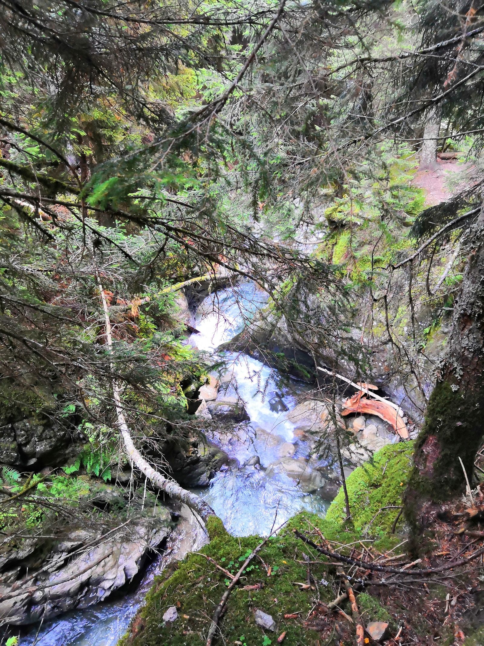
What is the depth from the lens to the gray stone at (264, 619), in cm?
235.9
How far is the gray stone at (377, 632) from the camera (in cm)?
223.4
